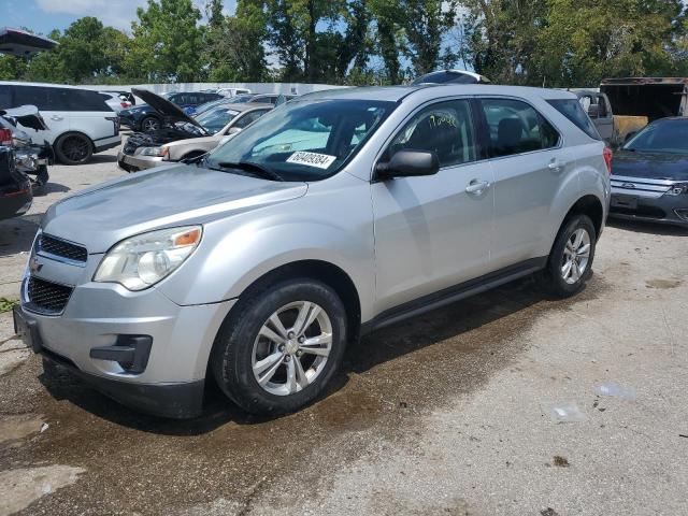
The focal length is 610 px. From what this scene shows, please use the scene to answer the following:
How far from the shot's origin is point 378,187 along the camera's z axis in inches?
141

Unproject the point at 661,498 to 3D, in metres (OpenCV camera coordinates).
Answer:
(1.41, 1.07, 2.74)

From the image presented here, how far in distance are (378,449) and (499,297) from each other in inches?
108

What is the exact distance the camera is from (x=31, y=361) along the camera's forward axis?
398cm

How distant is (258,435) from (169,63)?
180 ft

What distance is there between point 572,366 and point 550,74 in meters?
33.0

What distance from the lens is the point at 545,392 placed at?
370 cm

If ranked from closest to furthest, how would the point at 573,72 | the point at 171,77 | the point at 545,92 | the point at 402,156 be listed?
the point at 402,156
the point at 545,92
the point at 573,72
the point at 171,77

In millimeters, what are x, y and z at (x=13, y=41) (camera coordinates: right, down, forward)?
(-9592, -6286, 17844)

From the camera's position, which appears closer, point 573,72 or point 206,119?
point 206,119

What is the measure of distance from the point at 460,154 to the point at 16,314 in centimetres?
286

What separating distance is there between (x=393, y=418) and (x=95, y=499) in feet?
5.02

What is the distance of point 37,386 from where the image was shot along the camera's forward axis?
3666 mm

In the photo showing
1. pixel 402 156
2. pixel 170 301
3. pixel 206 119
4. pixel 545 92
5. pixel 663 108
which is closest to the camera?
pixel 170 301

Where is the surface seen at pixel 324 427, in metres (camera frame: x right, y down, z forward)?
(-0.11, 0.90, 3.26)

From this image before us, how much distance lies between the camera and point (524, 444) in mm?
3131

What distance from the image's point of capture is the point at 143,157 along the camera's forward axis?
10.5 metres

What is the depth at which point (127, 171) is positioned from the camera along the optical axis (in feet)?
37.9

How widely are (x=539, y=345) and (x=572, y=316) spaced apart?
0.79 m

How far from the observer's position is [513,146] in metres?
4.54

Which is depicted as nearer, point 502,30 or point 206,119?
point 206,119

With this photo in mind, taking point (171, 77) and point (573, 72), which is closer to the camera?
point (573, 72)

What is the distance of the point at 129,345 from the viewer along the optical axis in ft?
9.31
